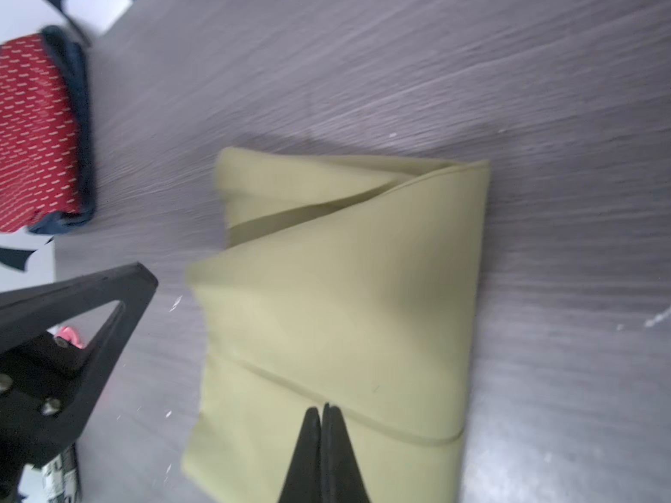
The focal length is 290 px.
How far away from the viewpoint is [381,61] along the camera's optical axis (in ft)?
0.556

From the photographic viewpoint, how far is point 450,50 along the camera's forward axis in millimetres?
150

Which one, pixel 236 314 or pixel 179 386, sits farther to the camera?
pixel 179 386

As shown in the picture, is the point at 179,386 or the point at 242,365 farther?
the point at 179,386

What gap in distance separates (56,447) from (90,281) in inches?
2.92

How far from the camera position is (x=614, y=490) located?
11.8 centimetres

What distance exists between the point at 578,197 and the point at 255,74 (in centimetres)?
22.3

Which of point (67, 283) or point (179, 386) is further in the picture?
point (179, 386)

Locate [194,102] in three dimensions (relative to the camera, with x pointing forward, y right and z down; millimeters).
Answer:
(272, -134, -133)

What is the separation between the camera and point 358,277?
14.3 centimetres

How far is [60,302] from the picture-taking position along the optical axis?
115mm

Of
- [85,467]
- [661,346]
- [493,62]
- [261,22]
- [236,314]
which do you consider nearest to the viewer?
[661,346]

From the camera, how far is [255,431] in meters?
0.189

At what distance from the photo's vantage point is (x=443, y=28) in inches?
5.97

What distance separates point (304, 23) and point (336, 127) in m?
0.077

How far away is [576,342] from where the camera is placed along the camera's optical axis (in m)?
0.124

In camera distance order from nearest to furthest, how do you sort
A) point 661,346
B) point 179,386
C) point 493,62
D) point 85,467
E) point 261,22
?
point 661,346
point 493,62
point 261,22
point 179,386
point 85,467

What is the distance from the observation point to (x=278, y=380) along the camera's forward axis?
0.598 feet

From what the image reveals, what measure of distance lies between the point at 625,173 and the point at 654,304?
0.156 feet

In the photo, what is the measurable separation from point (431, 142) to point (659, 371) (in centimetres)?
12.7

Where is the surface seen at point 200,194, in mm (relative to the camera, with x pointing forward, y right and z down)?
(269, -128, -50)

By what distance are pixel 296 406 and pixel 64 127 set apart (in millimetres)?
464

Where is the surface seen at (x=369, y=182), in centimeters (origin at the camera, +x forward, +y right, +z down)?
(15.6, 1.8, -3.4)
